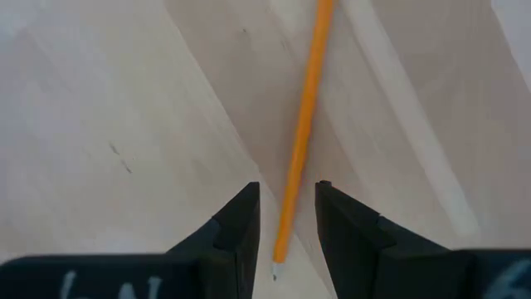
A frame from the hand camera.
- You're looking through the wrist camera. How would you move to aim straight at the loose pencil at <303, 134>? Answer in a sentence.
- You'd go 1.0 cm right and 1.1 cm up.
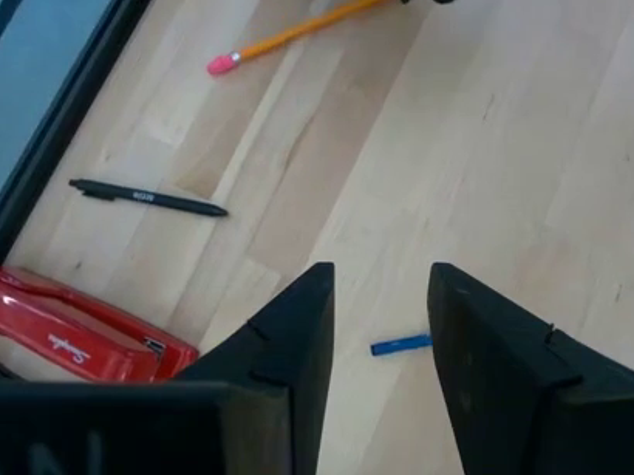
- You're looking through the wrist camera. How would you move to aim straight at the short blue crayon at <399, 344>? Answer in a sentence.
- You'd go 3.1 cm right and 15.4 cm down.
